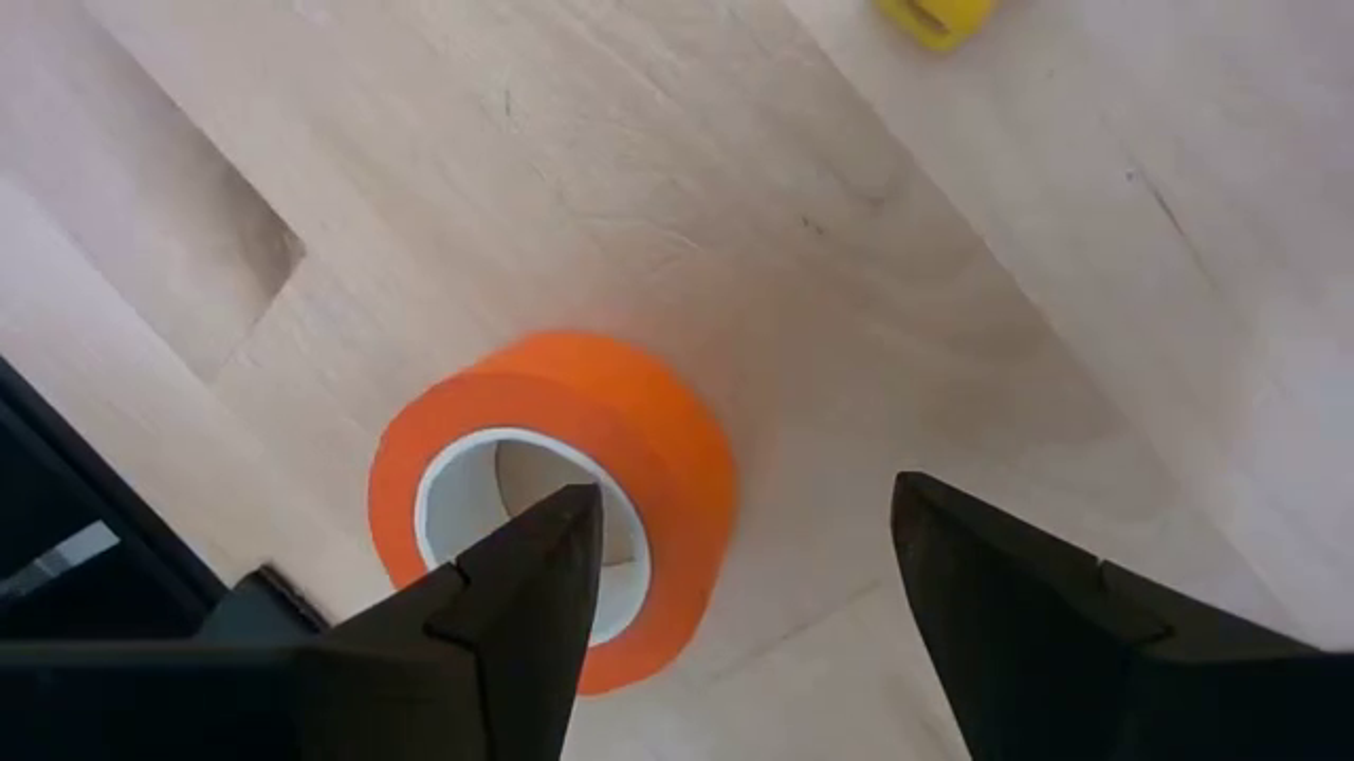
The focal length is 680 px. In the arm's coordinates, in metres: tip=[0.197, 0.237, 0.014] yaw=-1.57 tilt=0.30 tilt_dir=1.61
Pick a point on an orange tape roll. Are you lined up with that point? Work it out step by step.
Orange tape roll: pixel (688, 470)
Spot straight below the gripper: (766, 453)
Gap right in the picture ≈ -0.009 m
Gap up in the picture ≈ 0.005 m, ignoring height (the point only appears below the landing spot because of the viewpoint)
Picture right, in the arm's axes = (cos(yaw), sin(yaw)) = (cos(-1.57), sin(-1.57)) = (0.001, -1.000)
Picture up, in the arm's axes = (-sin(yaw), cos(yaw)) = (1.000, 0.001)
Move = gap right × picture right + gap up × picture up = -0.009 × (0.001, -1.000) + 0.005 × (1.000, 0.001) = (0.005, 0.009) m
Goal = tip + move = (0.197, 0.237) + (0.005, 0.009) = (0.202, 0.246) m
Distance to move = √(0.005² + 0.009²) = 0.010 m
Lined up (within 0.02 m)? 0.010 < 0.02, so yes
